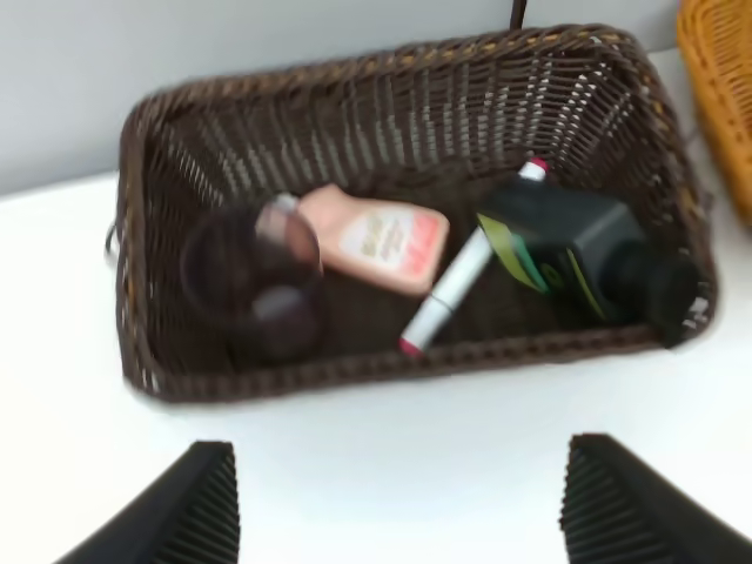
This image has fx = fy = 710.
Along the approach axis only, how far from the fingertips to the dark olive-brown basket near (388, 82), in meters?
It's 0.325 meters.
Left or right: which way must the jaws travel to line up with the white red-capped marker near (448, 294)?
I'm going with right.
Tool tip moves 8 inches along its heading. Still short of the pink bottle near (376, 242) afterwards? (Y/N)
Y
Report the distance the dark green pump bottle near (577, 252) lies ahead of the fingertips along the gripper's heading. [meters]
0.217 meters in the pointing direction.
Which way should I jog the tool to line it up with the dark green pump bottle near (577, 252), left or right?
Going by the photo, right.
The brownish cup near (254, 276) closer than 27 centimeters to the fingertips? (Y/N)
N
